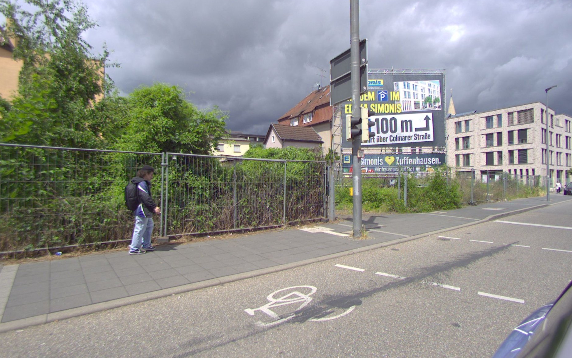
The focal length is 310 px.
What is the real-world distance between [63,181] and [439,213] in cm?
1264

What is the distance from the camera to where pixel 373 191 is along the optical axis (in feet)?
48.9

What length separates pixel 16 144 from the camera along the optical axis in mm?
5173

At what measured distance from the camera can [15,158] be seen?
560 cm

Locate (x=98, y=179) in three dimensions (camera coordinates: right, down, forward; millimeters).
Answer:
(-4719, 7, 7549)

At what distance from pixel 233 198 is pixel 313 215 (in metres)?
3.06

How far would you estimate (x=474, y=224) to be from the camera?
10380mm

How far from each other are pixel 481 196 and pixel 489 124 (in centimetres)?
5147

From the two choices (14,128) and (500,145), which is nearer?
(14,128)

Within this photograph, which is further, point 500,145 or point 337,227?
point 500,145

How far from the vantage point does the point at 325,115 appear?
37.5 m

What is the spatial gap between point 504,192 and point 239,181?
72.0 feet

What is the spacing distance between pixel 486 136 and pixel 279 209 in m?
64.1

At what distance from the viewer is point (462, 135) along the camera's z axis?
6344cm

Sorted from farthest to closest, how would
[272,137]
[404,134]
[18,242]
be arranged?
[272,137]
[404,134]
[18,242]

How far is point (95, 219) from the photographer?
623cm

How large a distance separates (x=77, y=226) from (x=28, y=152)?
5.32 feet

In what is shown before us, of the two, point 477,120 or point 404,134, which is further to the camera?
point 477,120

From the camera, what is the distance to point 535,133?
173 feet

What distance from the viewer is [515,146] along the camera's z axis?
5523 centimetres

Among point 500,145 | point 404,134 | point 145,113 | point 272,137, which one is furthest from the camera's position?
point 500,145

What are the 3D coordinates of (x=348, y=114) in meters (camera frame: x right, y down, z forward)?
(1.53, -1.53, 7.51)

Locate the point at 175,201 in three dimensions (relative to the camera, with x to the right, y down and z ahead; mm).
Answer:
(-2611, 501, 7137)
